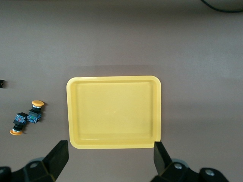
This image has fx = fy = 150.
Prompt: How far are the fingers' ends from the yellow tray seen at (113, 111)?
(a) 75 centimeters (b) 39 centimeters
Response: (b)

